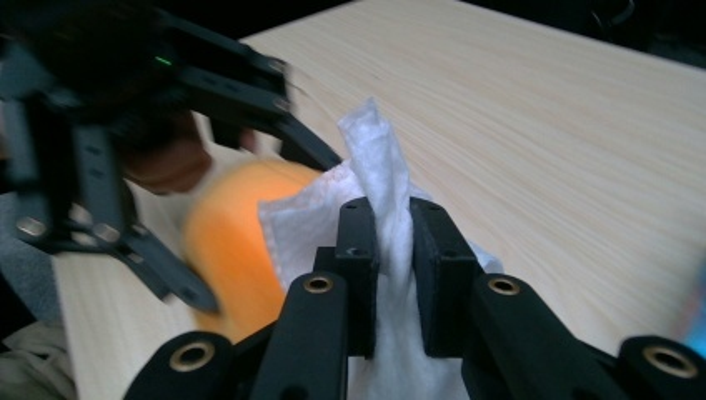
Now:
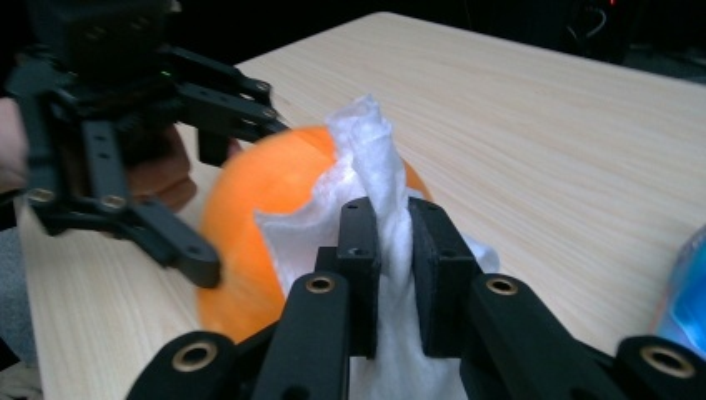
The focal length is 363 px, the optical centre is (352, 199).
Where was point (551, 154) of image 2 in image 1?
[580, 144]
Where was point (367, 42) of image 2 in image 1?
[390, 18]
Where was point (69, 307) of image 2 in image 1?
[95, 273]
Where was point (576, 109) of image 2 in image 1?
[607, 99]
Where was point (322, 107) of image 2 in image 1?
[344, 84]
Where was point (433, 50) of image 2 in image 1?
[459, 30]
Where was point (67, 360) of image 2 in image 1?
[96, 324]
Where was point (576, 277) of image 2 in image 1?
[603, 270]
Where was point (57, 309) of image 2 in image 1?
[83, 274]
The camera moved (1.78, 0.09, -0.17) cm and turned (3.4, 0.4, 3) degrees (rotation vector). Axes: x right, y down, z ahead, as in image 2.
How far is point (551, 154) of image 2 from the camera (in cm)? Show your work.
In image 1: (580, 144)
Lens distortion: small
Without the rotation = (580, 144) rotated by (-3.4, -0.4, -3) degrees = (572, 154)
Shift in x = 572 - 551 = 21 px
Pixels from centre = 572 - 352 = 220 px
Depth = (focal length * move right - pixels from centre * move ahead) / shift = (363 * 1.78 - 220 * (-0.17)) / 21 = (646.14 - (-37.4)) / 21 = 683.54 / 21 = 32.5 cm
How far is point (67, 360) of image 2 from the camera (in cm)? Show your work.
In image 1: (96, 324)
Lens distortion: small
Without the rotation = (96, 324) rotated by (-3.4, -0.4, -3) degrees = (94, 363)
Shift in x = 94 - 67 = 27 px
Pixels from centre = 94 - 352 = -258 px
Depth = (focal length * move right - pixels from centre * move ahead) / shift = (363 * 1.78 - (-258) * (-0.17)) / 27 = (646.14 - 43.86) / 27 = 602.28 / 27 = 22.3 cm
